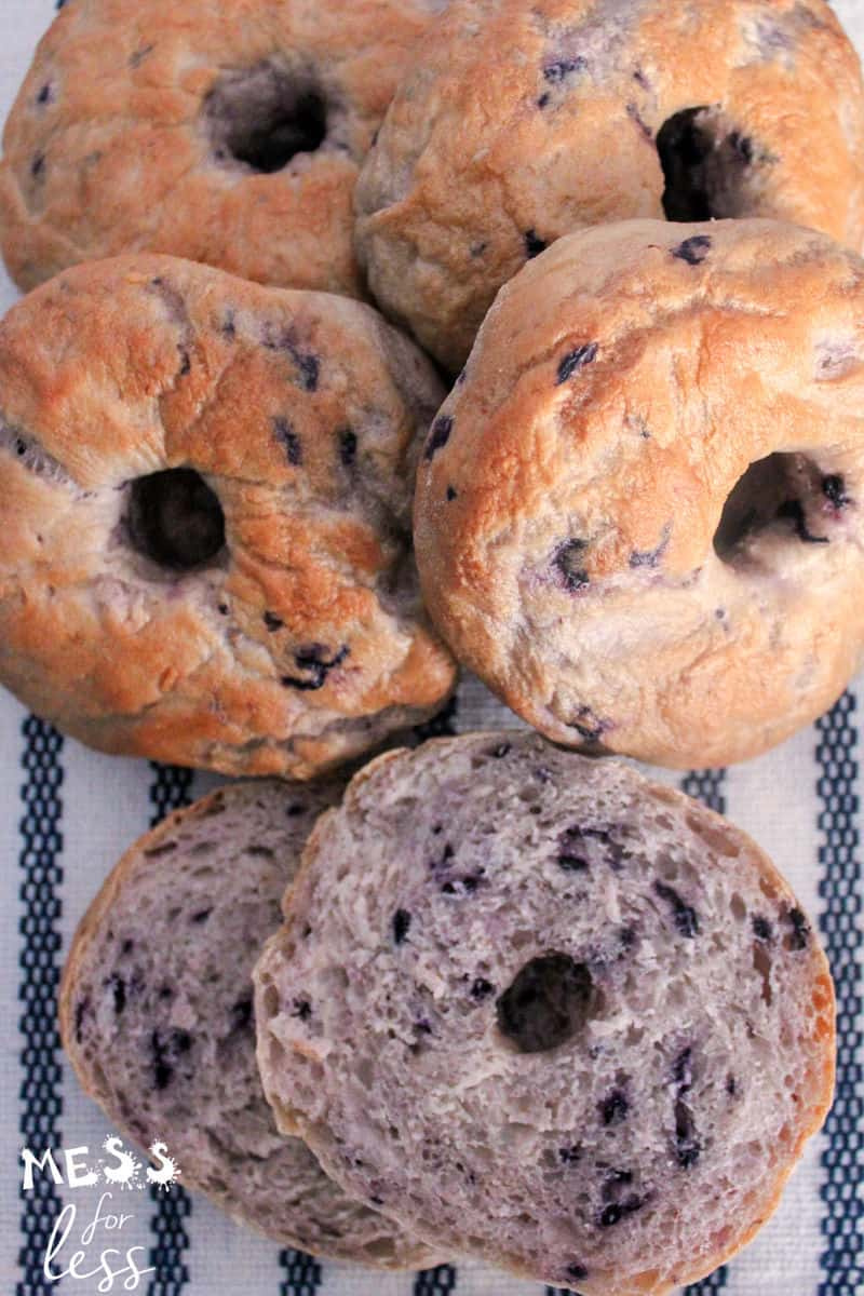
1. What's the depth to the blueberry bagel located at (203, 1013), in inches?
13.6 inches
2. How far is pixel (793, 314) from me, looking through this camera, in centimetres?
29.5 centimetres
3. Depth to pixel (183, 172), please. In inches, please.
13.6 inches
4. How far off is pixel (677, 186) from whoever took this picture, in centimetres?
33.8 centimetres
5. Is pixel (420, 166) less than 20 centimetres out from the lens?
nope
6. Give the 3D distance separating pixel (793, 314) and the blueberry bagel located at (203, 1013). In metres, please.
0.159 metres
